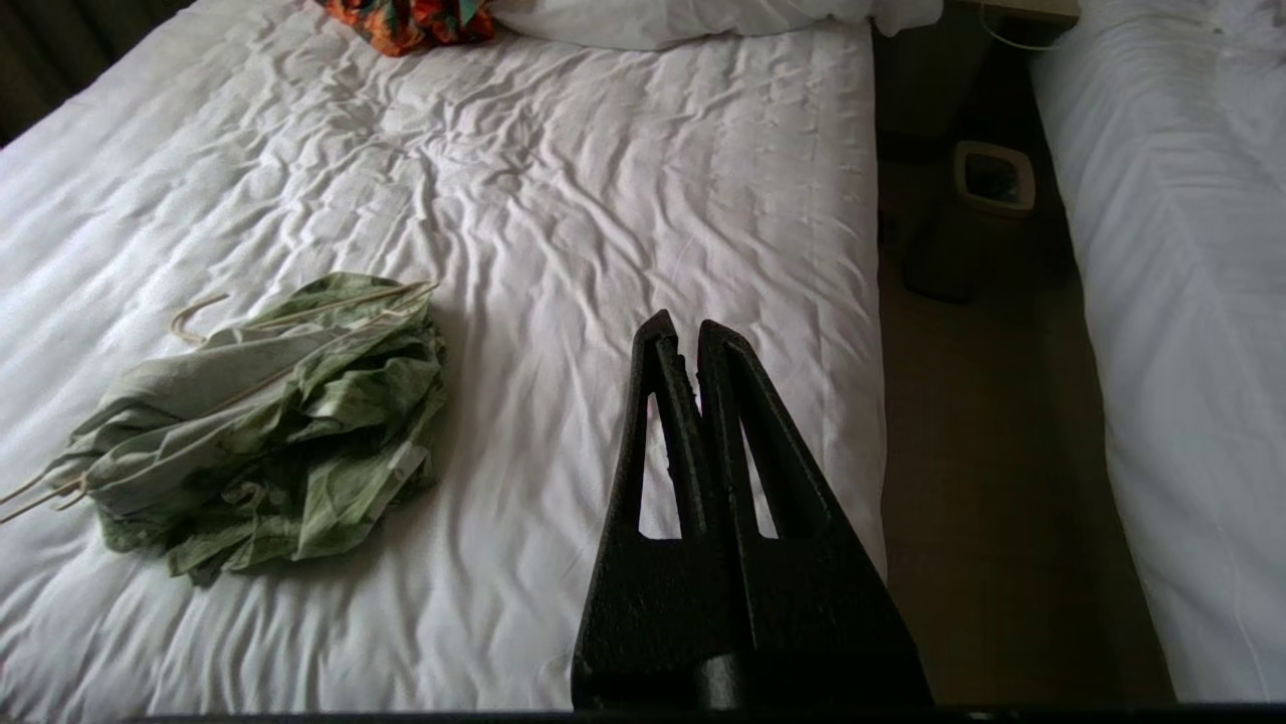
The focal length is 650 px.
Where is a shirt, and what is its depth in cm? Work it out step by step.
Position in the image: (282, 433)
Edge pixels: (191, 350), (293, 561)
Size in pixels = √((293 − 191)² + (561 − 350)²) = 234 px
Real size ≈ 20.2 cm
Distance from the camera = focal length × real size / size in pixels = 650 × 20.2 / 234 = 56.1 cm
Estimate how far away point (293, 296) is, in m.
0.69
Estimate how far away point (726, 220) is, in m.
0.82
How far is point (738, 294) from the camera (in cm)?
74.9
